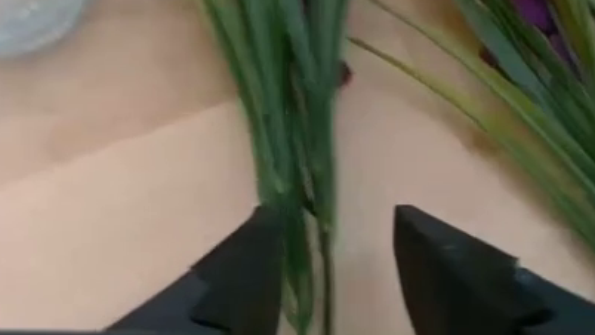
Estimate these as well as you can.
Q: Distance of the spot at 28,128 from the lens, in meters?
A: Approximately 0.141 m.
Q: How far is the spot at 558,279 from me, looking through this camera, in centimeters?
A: Approximately 13.1 cm.
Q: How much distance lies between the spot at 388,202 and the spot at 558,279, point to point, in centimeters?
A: Approximately 4.9 cm.
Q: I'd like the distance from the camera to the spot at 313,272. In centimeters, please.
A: Approximately 12.9 cm.
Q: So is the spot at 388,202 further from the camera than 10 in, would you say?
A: No.
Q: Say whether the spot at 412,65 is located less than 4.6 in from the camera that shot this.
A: No.
